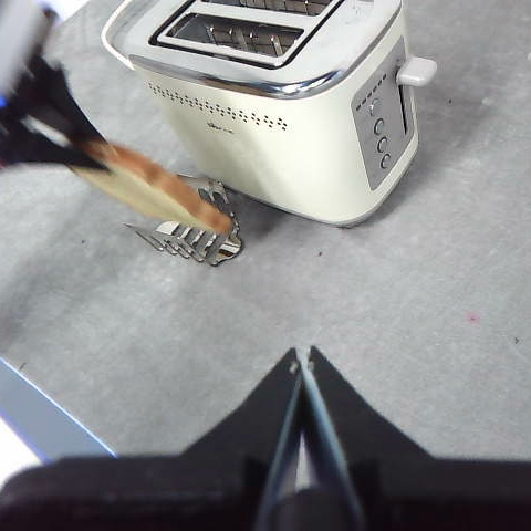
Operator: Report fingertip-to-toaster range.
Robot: approx. 11.3 inches
